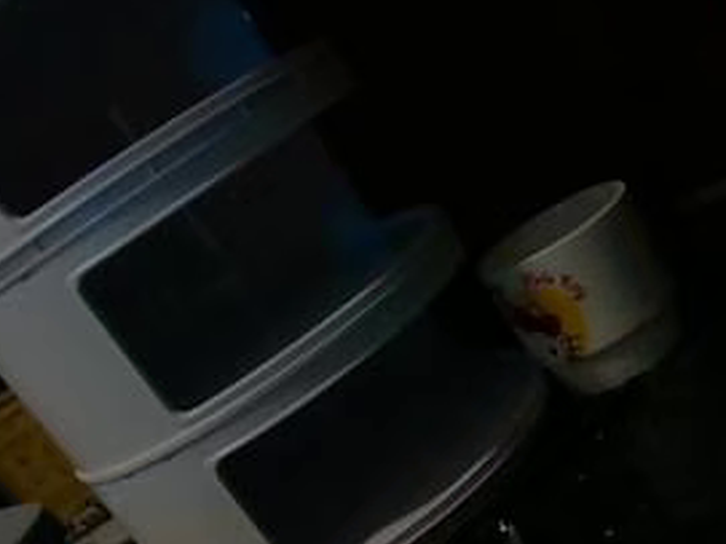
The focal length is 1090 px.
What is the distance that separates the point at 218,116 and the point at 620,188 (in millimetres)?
199

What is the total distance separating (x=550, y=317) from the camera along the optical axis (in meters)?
0.516

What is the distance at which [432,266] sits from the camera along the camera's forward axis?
50.3 centimetres

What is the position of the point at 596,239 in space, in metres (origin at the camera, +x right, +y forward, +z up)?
(0.108, 0.500, 0.015)

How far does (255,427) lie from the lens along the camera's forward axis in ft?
1.517

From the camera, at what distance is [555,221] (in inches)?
21.87

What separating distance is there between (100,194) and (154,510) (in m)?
0.146

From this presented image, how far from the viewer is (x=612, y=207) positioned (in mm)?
505

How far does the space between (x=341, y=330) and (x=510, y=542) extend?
37.6 centimetres

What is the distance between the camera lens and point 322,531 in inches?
19.60

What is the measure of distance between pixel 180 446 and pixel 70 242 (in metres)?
0.098

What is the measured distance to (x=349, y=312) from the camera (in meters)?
0.471

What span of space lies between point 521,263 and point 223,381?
15.0 centimetres

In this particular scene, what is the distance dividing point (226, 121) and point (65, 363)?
126 mm

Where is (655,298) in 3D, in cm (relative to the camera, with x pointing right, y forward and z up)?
(13.9, 50.9, -1.3)

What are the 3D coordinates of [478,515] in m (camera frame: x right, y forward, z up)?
(0.052, 0.478, -0.110)

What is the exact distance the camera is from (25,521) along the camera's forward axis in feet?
1.013

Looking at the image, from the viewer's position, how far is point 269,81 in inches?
18.76
